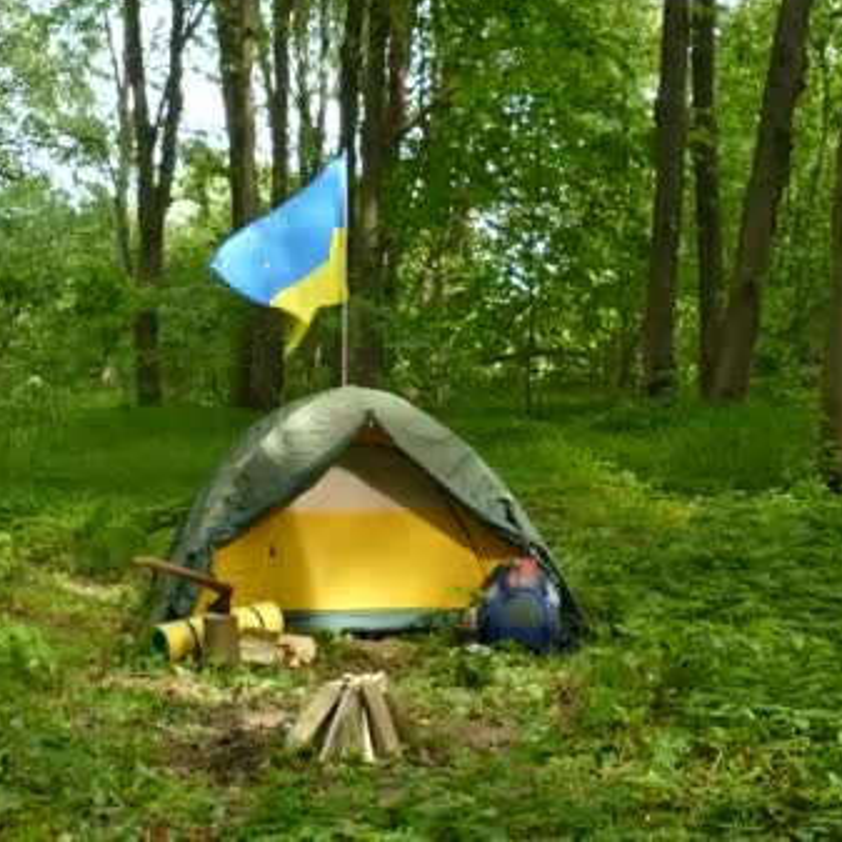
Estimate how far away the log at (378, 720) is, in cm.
647.3
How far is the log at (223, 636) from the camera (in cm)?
822.7
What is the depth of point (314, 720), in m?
6.492
